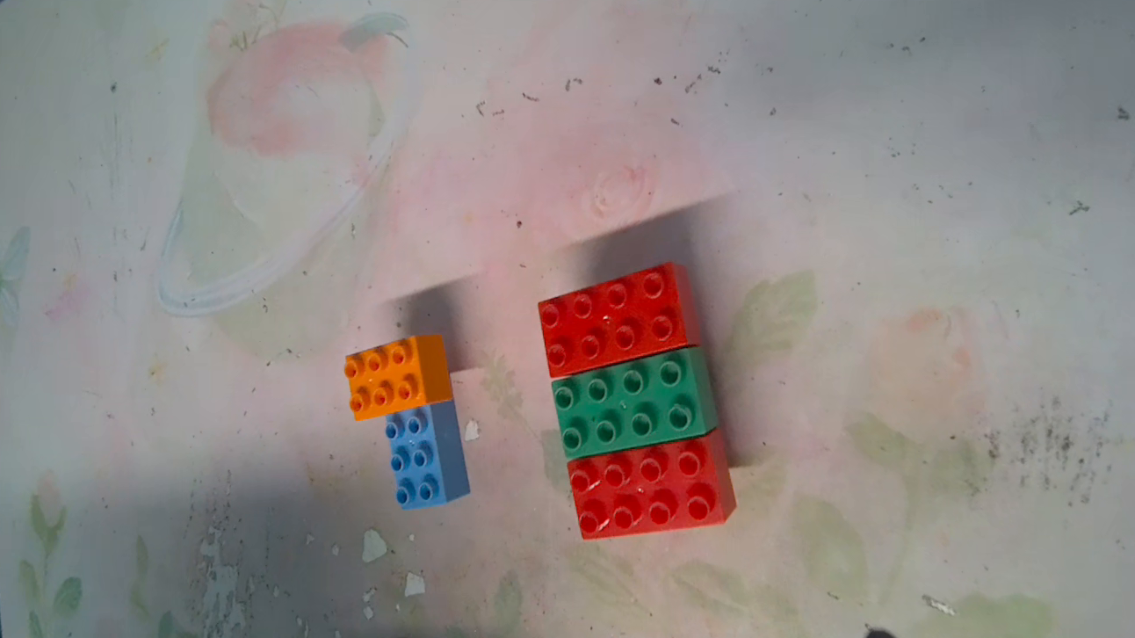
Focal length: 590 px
Would a 1 cm slot accommodate the orange brick at (399, 376) widthwise? True or false?

false

Using depth, how far is the light blue brick at (425, 455) from the orange brick at (399, 376)? (in centimetres) Answer in a sentence.

distance from the light blue brick at (425, 455) to the orange brick at (399, 376) is roughly 4.1 cm

Quick one: depth of the red brick at (616, 321)? (in centimetres) Answer in a sentence.

The photo places the red brick at (616, 321) at a depth of 24.5 cm.

